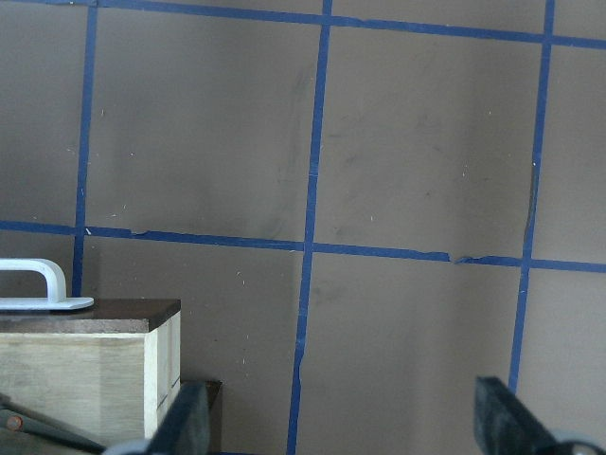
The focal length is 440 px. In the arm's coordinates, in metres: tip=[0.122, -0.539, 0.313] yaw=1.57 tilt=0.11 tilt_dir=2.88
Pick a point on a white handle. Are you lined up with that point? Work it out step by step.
White handle: at (47, 267)
Going straight down, the gripper lands at: (311, 283)
Error right in the picture ≈ -0.213 m
Error up in the picture ≈ 0.033 m
Picture right, in the arm's axes = (cos(yaw), sin(yaw)) = (cos(1.57), sin(1.57)) = (0.001, 1.000)
Picture up, in the arm's axes = (-sin(yaw), cos(yaw)) = (-1.000, 0.001)
Move = error right × picture right + error up × picture up = -0.213 × (0.001, 1.000) + 0.033 × (-1.000, 0.001) = (-0.033, -0.213) m
New position = tip + move = (0.122, -0.539) + (-0.033, -0.213) = (0.089, -0.752) m
Length of the move = √((-0.033)² + (-0.213)²) = 0.216 m
Lined up (within 0.02 m)? 0.216 ≥ 0.02, so no
